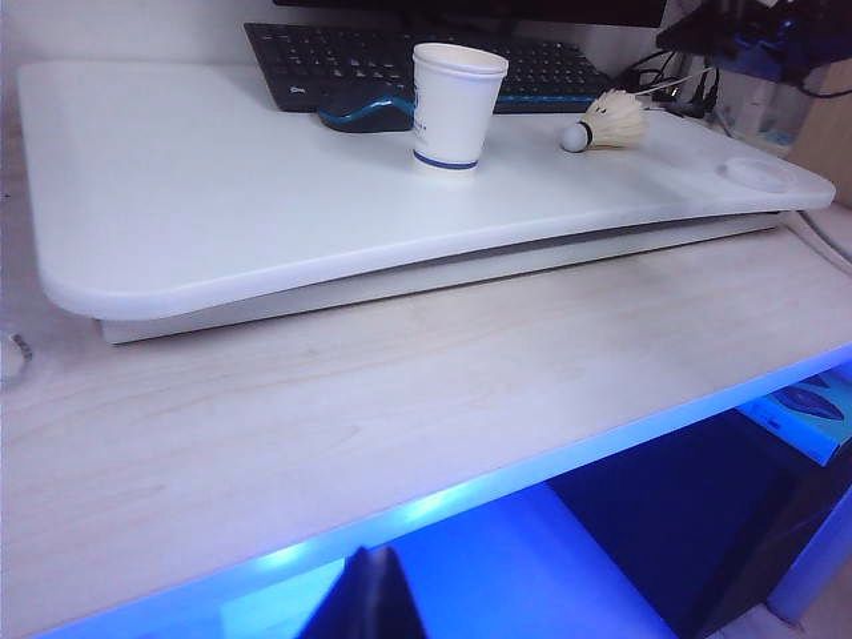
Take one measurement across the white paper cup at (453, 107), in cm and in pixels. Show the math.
Real span ≈ 6.0 cm
Endpoints: (416, 99), (490, 115)
Span in pixels = √((490 − 416)² + (115 − 99)²) = 76 px
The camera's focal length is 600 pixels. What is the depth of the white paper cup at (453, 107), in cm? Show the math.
Depth = focal length × real span ÷ span in pixels = 600 × 6.0 ÷ 76 = 47.4 cm
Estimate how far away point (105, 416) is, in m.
0.309
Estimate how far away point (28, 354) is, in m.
0.338
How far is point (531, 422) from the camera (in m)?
0.356
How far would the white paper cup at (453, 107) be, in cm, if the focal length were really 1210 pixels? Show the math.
Depth = focal length × real span ÷ span in pixels = 1210 × 6.0 ÷ 76 = 95.5 cm
